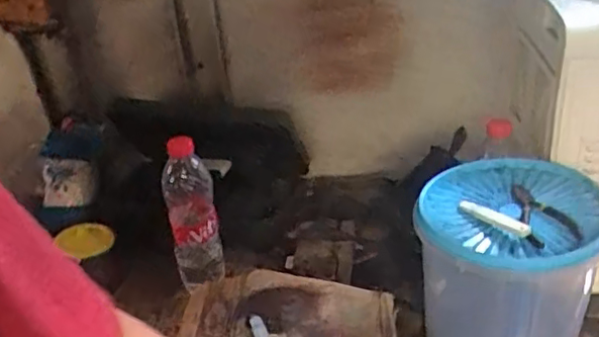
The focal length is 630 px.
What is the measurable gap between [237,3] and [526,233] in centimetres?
65.7

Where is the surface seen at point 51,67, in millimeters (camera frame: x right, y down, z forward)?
(-387, -156, 1017)

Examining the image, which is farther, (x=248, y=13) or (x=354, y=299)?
(x=248, y=13)

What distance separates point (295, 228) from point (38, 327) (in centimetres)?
62.7

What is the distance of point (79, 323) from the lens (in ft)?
1.180

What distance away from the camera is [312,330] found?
69.4cm

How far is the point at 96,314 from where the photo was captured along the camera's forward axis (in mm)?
376

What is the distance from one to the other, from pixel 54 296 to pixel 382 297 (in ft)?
1.455

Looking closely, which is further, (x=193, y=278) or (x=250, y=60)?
(x=250, y=60)

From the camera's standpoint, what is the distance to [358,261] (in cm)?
91.2

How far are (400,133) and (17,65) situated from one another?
649 millimetres

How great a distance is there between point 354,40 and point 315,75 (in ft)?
0.339

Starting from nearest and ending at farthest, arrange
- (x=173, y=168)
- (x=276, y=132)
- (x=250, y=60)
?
(x=173, y=168), (x=276, y=132), (x=250, y=60)

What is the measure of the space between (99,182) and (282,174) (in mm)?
309

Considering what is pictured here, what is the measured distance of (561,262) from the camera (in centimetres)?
57.7

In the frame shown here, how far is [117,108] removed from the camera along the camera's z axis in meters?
1.021

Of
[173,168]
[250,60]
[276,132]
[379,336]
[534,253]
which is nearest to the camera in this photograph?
[534,253]

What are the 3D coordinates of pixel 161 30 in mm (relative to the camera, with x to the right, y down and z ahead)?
(-220, -218, 1039)

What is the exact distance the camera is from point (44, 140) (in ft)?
3.468

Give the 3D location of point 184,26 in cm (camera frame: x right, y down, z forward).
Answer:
(-18.6, -22.8, 105.4)

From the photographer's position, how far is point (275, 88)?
1.157 meters

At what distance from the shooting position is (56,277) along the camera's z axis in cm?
35.1
